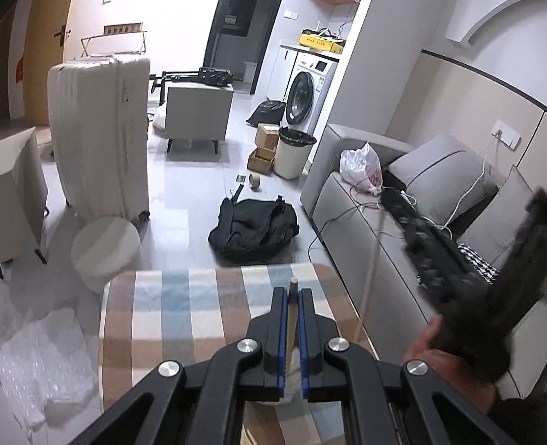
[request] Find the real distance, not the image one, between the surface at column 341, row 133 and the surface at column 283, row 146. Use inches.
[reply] approx. 20.6 inches
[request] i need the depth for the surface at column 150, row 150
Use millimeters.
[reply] approx. 1580 millimeters
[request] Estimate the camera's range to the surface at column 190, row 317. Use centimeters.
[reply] approx. 46.6 centimeters
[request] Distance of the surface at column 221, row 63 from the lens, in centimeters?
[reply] approx. 392.8 centimeters
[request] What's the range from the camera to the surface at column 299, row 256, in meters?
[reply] approx. 1.136 meters
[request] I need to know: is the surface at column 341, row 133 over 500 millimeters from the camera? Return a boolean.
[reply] true
